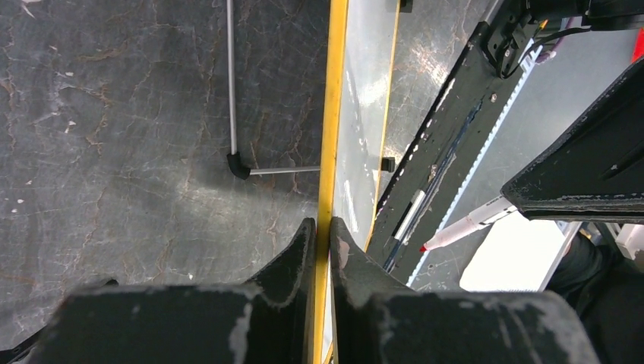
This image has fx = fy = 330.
Question: What's the spacing between the jaw tips and the marker located at (497, 208)?
Answer: About 8.5 cm

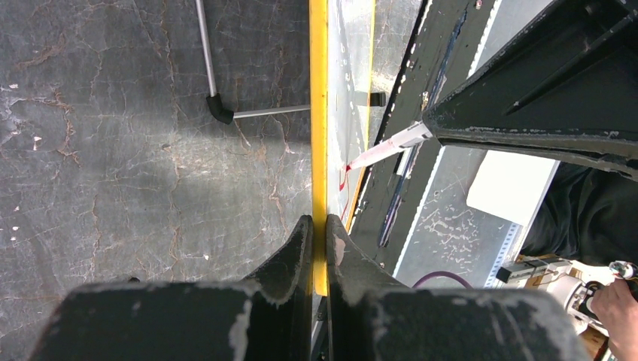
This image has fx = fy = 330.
Question: What's the spacing between the jaw tips and the marker located at (415, 133)?
Answer: About 6.7 cm

